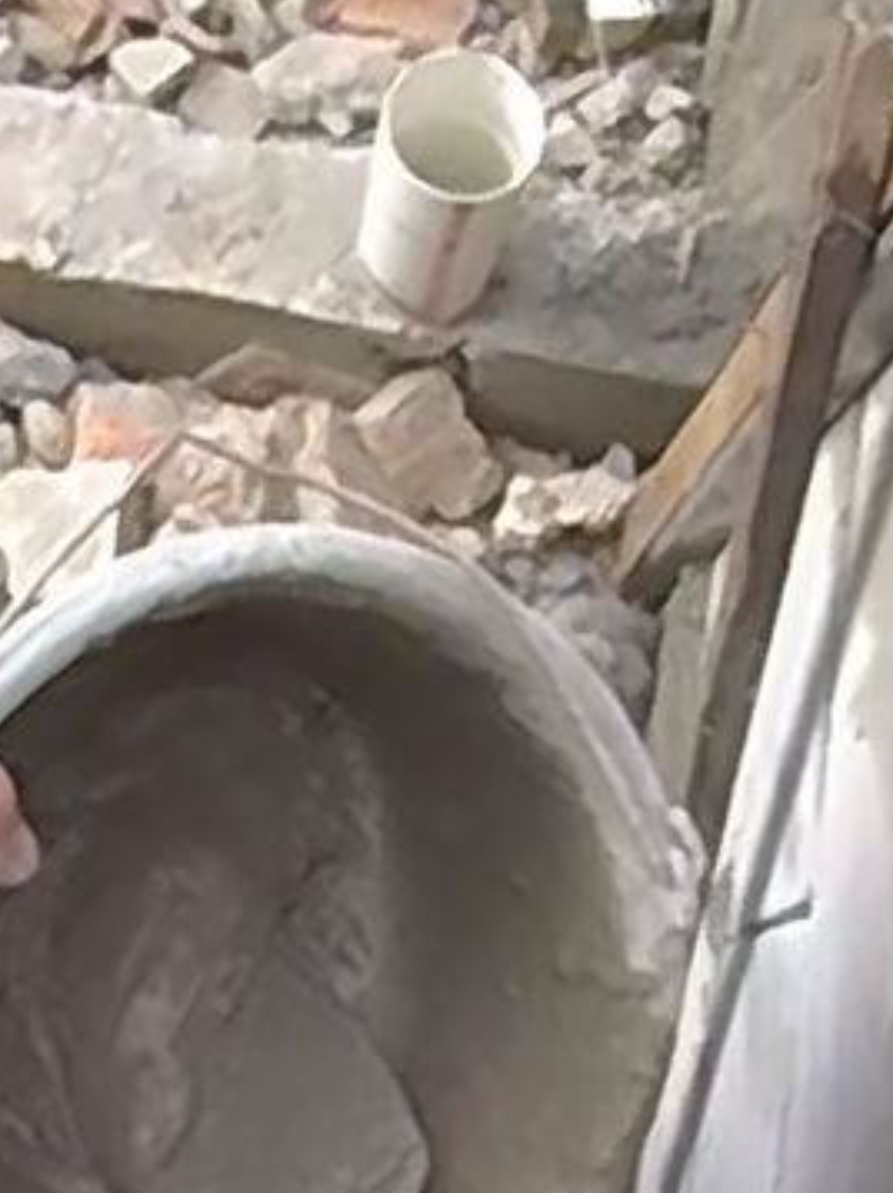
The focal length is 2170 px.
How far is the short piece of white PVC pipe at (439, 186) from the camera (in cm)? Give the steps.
Endpoints: (494, 53), (391, 305)
Physical size ≈ 17.1 cm
Size in pixels = √((494 - 391)² + (305 - 53)²) = 272 px
Depth = focal length × physical size / size in pixels = 2170 × 17.1 / 272 = 136.4 cm
